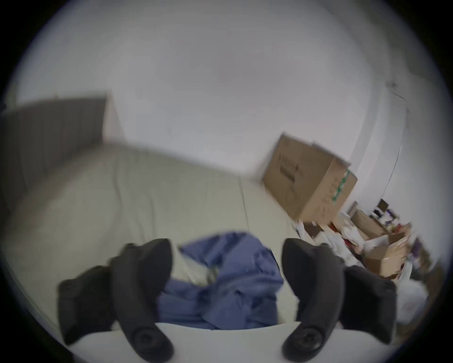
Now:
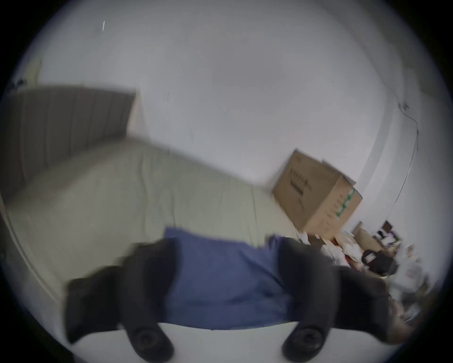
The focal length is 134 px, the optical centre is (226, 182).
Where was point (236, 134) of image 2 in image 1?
[216, 124]
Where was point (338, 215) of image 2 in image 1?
[334, 199]
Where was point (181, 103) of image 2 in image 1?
[154, 99]
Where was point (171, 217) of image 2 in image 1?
[150, 226]
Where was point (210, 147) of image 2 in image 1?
[190, 141]
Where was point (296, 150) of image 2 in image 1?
[283, 134]
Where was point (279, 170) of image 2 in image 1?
[267, 157]
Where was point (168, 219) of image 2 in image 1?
[147, 229]
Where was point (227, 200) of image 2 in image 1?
[213, 197]
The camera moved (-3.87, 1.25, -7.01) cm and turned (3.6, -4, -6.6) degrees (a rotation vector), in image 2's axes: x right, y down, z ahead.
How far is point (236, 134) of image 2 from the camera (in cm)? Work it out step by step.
Match in image 1: (216, 124)
Lens distortion: small
With the camera's turn undone = (216, 124) rotated by (-3.6, 4, 6.6) degrees = (232, 134)
Parallax in x = 232 − 236 = -4 px, too small to triangulate
Depth ≈ 109.4 cm
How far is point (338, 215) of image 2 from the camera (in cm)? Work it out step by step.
Match in image 1: (334, 199)
Lens distortion: too large to triangulate
Depth ≈ 78.9 cm
